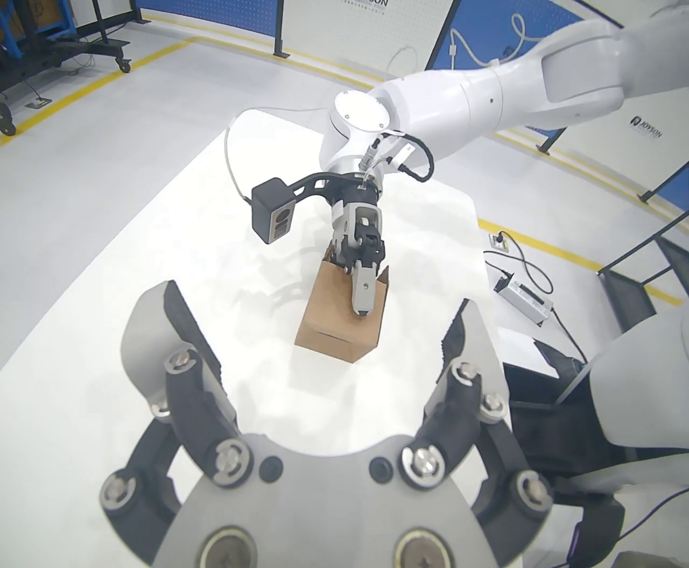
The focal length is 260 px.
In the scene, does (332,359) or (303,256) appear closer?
(332,359)

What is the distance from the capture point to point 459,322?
105 mm

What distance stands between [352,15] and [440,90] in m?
2.75

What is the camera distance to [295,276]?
1.256ft

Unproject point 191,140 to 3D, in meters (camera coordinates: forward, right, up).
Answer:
(1.452, -0.797, 0.858)

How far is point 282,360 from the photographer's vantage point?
311 mm

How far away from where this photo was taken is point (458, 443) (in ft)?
0.21

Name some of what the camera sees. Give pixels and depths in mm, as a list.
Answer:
- carton [337,322]: 270 mm

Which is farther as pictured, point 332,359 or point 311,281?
point 311,281

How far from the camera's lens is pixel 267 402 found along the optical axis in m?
0.28

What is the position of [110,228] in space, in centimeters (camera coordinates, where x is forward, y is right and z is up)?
(103.9, -91.9, 25.0)

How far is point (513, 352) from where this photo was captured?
2.305 feet

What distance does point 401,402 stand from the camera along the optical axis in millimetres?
321

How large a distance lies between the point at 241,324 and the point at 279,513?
11.35 inches

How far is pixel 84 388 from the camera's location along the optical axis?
0.24 meters

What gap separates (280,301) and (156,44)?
3.13 metres

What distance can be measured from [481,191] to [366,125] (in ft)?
6.53
